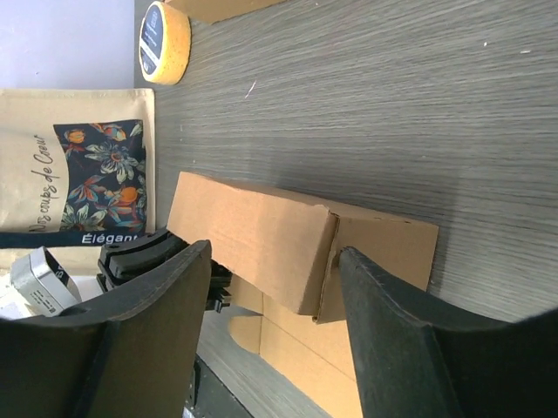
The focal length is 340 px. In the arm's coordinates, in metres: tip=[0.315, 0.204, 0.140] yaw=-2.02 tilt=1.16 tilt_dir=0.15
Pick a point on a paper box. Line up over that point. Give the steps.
Paper box: pixel (280, 239)
Going straight down, the gripper lands at: (301, 247)
Gap right in the picture ≈ -0.017 m
Gap up in the picture ≈ 0.002 m
Picture right, in the arm's axes = (cos(yaw), sin(yaw)) = (cos(-2.02), sin(-2.02)) = (-0.434, -0.901)
Picture up, in the arm's axes = (-sin(yaw), cos(yaw)) = (0.901, -0.434)
Move = gap right · picture right + gap up · picture up = -0.017 · (-0.434, -0.901) + 0.002 · (0.901, -0.434) = (0.009, 0.014) m
Goal = tip + move = (0.315, 0.204) + (0.009, 0.014) = (0.324, 0.218) m
Length of the move = √(0.009² + 0.014²) = 0.017 m
Lined up to begin with (within 0.02 m)? 0.017 < 0.02, so yes
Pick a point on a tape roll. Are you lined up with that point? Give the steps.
Tape roll: pixel (166, 34)
Going straight down, the gripper lands at: (301, 247)
Gap right in the picture ≈ -0.333 m
Gap up in the picture ≈ 0.242 m
Picture right, in the arm's axes = (cos(yaw), sin(yaw)) = (cos(-2.02), sin(-2.02)) = (-0.434, -0.901)
Picture up, in the arm's axes = (-sin(yaw), cos(yaw)) = (0.901, -0.434)
Move = gap right · picture right + gap up · picture up = -0.333 · (-0.434, -0.901) + 0.242 · (0.901, -0.434) = (0.363, 0.195) m
Goal = tip + move = (0.315, 0.204) + (0.363, 0.195) = (0.678, 0.399) m
Length of the move = √(0.363² + 0.195²) = 0.412 m
Lined up (within 0.02 m)? 0.412 ≥ 0.02, so no
